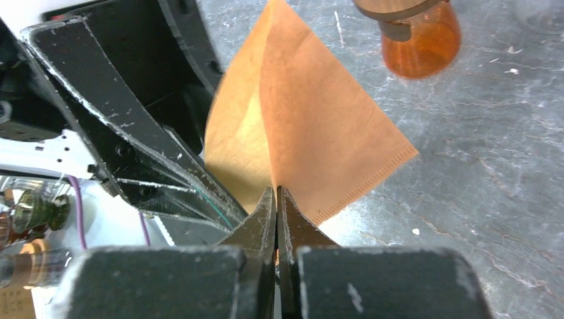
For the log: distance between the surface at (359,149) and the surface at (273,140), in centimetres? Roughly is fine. 5 cm
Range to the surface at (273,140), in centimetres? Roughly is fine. 14 cm
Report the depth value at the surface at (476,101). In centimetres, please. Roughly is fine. 32 cm
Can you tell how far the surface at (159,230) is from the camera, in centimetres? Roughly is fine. 54 cm
